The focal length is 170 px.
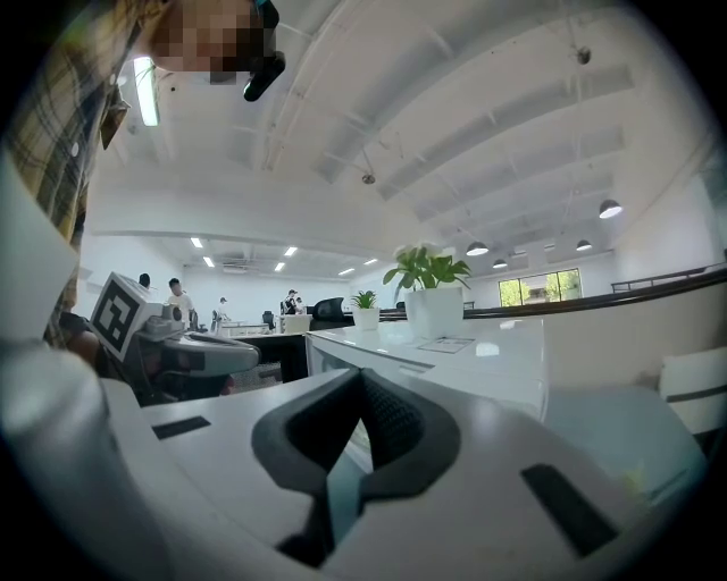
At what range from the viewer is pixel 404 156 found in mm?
2652

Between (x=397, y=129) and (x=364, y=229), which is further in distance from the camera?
(x=364, y=229)

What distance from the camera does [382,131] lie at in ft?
6.84

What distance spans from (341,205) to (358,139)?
1.44 metres

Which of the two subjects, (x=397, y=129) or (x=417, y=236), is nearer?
(x=397, y=129)

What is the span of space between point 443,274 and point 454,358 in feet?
0.38

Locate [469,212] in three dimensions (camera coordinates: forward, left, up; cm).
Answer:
(374.9, -271.9, 188.9)

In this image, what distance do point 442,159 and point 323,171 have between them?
2.27 metres

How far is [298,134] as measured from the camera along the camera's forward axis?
1958 mm

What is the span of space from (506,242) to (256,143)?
6.53 m

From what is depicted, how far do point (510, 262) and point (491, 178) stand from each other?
3157 millimetres

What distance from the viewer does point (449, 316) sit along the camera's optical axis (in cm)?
21.3

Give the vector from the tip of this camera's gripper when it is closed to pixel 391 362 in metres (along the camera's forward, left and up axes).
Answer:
(0.066, -0.037, -0.029)

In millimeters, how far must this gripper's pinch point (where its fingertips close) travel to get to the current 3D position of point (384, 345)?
118

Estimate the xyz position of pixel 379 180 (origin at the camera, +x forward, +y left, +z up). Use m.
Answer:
(3.314, -0.363, 2.270)

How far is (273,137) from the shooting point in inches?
75.01

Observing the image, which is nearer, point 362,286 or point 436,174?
point 436,174

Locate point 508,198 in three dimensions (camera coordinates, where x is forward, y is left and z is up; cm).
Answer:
(295.0, -332.6, 203.5)

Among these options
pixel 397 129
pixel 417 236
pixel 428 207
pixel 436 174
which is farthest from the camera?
pixel 417 236

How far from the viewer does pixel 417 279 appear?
226mm

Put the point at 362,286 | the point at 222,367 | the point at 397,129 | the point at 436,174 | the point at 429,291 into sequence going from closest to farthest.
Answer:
the point at 222,367 → the point at 429,291 → the point at 397,129 → the point at 436,174 → the point at 362,286

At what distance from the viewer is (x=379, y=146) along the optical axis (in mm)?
2443

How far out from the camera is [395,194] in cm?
363.5

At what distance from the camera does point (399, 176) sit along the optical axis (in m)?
3.16

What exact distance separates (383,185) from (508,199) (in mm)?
2948

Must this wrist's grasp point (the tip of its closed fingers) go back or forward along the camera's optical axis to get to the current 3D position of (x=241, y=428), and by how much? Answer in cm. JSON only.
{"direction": "back", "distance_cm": 6.2}

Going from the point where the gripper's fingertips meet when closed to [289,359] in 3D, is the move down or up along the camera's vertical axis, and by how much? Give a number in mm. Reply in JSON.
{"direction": "down", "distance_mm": 118}
